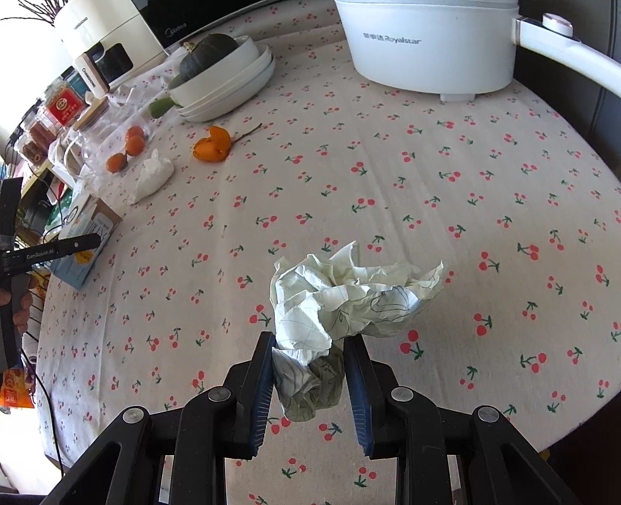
Tell me how far into the scene pixel (398, 244) sits, measured from the camera. Measure in centimetres. Digits only.

18.2

Which one is deeper in the image, pixel (200, 32) or pixel (354, 190)?

pixel (200, 32)

Distance from camera to pixel (72, 334): does it exceed 61 centimetres? (Y/N)

N

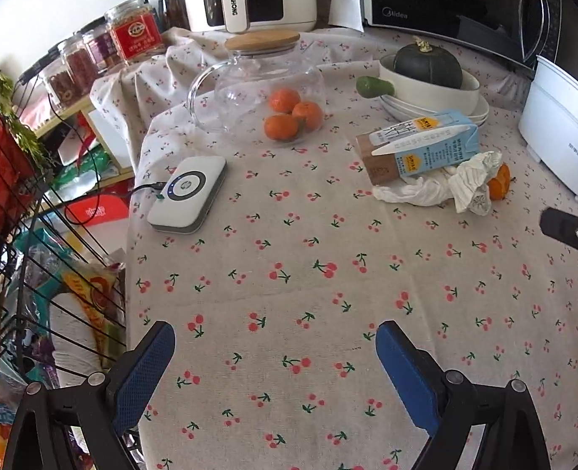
Tell me how far into the scene pixel (199, 128) sits, measured from the camera. Measure in centimetres. Digits only.

32.6

Which one is deeper in the image, pixel (260, 414) or pixel (139, 59)?

pixel (139, 59)

Distance from camera to pixel (292, 289): does it exceed 7 centimetres? (Y/N)

Y

